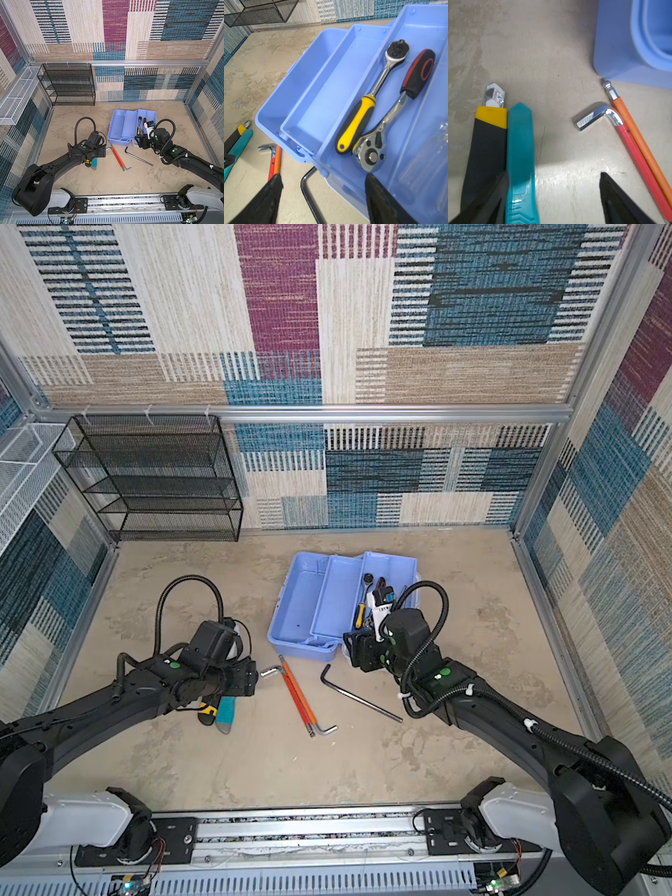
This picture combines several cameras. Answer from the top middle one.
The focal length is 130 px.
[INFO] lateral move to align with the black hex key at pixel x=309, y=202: left by 2.1 centimetres
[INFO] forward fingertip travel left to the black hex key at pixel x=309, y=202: 6.5 centimetres
